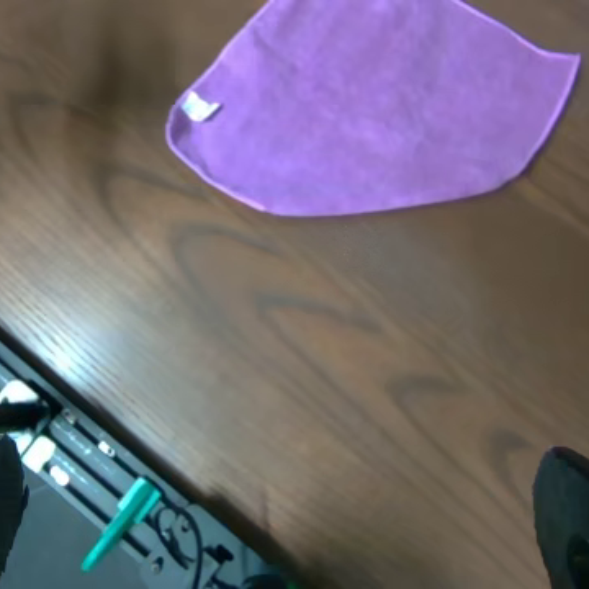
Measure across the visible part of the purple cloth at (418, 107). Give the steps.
Real span ≈ 36.7 cm
Opposite edges: (174, 107), (562, 107)
Span in pixels = 562 − 174 = 388 px
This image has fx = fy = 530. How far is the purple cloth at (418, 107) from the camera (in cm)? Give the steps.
Depth = focal length × real span ÷ span in pixels = 530 × 36.7 ÷ 388 = 50.1 cm
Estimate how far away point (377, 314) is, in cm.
46.5
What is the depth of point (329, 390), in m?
0.453
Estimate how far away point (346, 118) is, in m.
0.498
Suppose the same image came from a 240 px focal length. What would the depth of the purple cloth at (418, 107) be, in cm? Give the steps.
Depth = focal length × real span ÷ span in pixels = 240 × 36.7 ÷ 388 = 22.7 cm
